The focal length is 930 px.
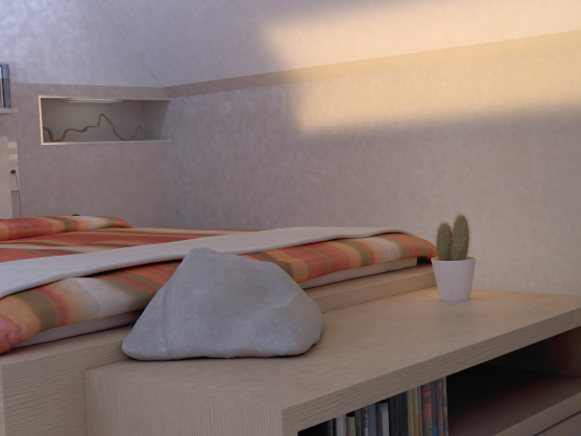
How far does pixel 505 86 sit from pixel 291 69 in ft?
4.54

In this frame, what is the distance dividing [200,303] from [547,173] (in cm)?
265

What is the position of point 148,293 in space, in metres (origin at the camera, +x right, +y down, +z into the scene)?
(-0.37, 0.20, 2.44)

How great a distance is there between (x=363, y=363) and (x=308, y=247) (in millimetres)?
983

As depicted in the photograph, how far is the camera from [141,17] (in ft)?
18.9

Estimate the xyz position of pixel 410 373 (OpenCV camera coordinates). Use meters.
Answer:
(0.27, 0.35, 2.08)

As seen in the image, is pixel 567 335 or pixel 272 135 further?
pixel 272 135

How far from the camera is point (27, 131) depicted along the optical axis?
5509mm

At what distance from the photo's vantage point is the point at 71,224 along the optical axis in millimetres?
4425

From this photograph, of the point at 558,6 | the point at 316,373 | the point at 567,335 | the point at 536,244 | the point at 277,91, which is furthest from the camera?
the point at 277,91

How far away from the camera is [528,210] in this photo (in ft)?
15.0

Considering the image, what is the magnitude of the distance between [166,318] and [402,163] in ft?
9.67

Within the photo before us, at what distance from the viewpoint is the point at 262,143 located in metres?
5.76

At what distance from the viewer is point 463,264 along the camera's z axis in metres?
2.92

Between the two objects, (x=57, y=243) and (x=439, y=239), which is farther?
(x=57, y=243)

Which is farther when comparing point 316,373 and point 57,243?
point 57,243

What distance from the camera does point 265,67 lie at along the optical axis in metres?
5.55

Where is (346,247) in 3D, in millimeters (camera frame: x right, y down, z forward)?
(191, 101, 3139)

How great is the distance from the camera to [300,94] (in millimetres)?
5509

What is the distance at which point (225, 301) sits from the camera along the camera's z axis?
2.33m

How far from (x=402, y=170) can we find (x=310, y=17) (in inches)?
38.4

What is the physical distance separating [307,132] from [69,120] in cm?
166

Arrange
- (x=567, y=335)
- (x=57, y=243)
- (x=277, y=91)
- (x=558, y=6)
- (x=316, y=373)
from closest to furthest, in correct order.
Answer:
1. (x=316, y=373)
2. (x=567, y=335)
3. (x=57, y=243)
4. (x=558, y=6)
5. (x=277, y=91)
